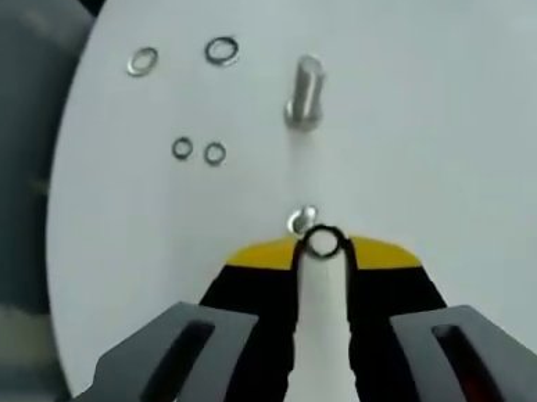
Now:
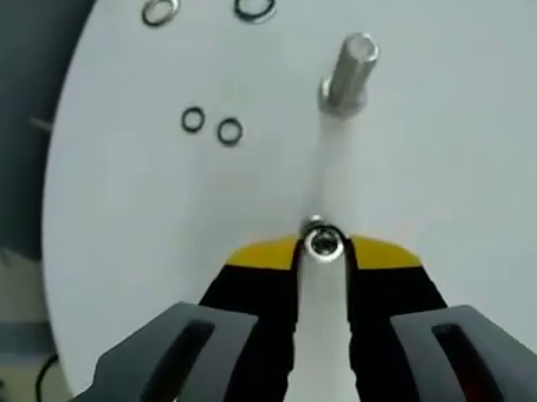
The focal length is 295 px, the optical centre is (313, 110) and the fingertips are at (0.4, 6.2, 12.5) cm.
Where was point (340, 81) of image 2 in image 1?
[300, 100]
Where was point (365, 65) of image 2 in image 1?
[317, 81]
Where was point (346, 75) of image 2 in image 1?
[303, 93]
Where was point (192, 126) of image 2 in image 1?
[182, 153]
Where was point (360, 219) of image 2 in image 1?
[345, 220]
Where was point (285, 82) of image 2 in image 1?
[255, 110]
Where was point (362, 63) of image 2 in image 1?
[314, 79]
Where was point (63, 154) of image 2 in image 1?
[62, 186]
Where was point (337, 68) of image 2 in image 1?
[297, 90]
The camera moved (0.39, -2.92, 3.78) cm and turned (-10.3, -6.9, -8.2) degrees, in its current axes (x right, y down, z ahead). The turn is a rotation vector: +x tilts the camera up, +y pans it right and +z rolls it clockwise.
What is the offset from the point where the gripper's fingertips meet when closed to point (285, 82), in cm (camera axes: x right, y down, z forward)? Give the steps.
Match in image 1: (255, 110)
Lens distortion: small
With the camera's turn undone = (255, 110) rotated by (10.3, 6.9, 8.2) degrees = (295, 51)
Disparity in y = 51 - 82 = -31 px
Pixels from centre = 51 - 110 = -59 px
Depth = (focal length * move down - pixels from centre * move ahead) / disparity = (295 * (-2.92) - (-59) * 3.78) / (-31) = (-861.4 - (-223.02)) / (-31) = -638.38 / (-31) = 20.6 cm
Right of the camera = (x - centre x) * depth / focal length = (285 - 313) * 20.6 / 295 = -2.0 cm
Down from the camera = (y - centre y) * depth / focal length = (82 - 110) * 20.6 / 295 = -2.0 cm
Offset = (right, down, depth) - fingertips = (-2.0, -2.0, 20.6) - (0.4, 6.2, 12.5) = (-2.4, -8.2, 8.1) cm
Between the fingers? no
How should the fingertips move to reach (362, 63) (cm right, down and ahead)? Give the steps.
Match in image 1: (314, 79)
Lens distortion: small
With the camera's turn undone = (314, 79) rotated by (10.3, 6.9, 8.2) degrees = (359, 26)
Disparity in y = 26 - 63 = -37 px
Pixels from centre = 26 - 110 = -84 px
Depth = (focal length * move down - pixels from centre * move ahead) / disparity = (295 * (-2.92) - (-84) * 3.78) / (-37) = (-861.4 - (-317.52)) / (-37) = -543.88 / (-37) = 14.7 cm
Right of the camera = (x - centre x) * depth / focal length = (362 - 313) * 14.7 / 295 = 2.4 cm
Down from the camera = (y - centre y) * depth / focal length = (63 - 110) * 14.7 / 295 = -2.3 cm
Offset = (right, down, depth) - fingertips = (2.4, -2.3, 14.7) - (0.4, 6.2, 12.5) = (2.0, -8.5, 2.2) cm
Between the fingers? no
